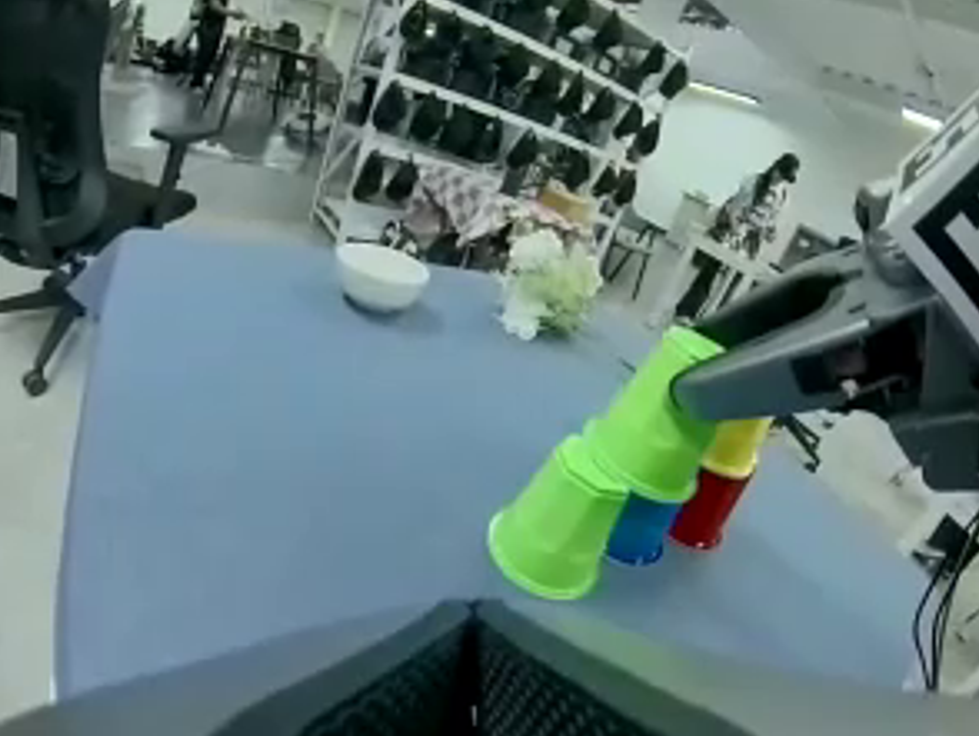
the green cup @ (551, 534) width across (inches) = 2.3
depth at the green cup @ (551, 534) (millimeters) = 267
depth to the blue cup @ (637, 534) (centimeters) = 31.0
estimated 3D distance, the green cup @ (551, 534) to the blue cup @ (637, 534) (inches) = 3.2
